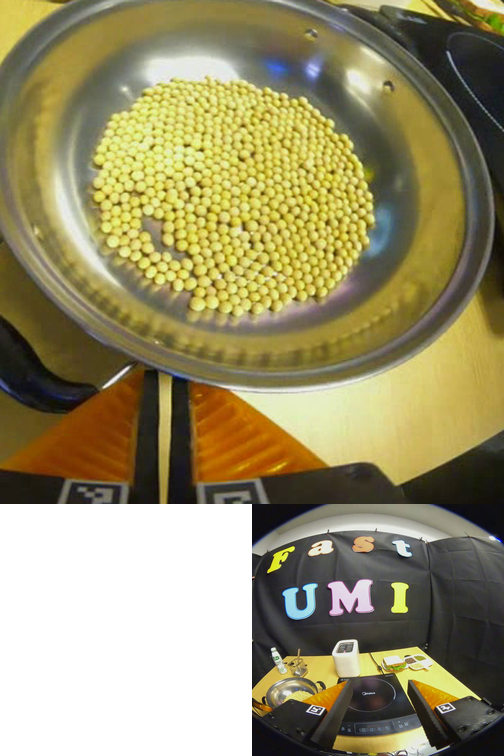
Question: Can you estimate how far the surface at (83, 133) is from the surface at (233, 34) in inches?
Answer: roughly 5.1 in

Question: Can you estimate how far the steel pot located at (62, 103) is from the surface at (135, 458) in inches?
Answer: roughly 7.6 in

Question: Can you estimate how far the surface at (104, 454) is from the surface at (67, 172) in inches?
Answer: roughly 6.2 in

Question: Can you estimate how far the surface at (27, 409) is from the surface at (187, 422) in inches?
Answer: roughly 4.4 in

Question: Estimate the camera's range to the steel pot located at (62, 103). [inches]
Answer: Somewhere near 7.4 in.

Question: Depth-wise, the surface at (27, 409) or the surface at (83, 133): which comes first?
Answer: The surface at (27, 409) sits closer.

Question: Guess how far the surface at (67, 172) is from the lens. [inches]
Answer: It's roughly 7.5 in from the lens.

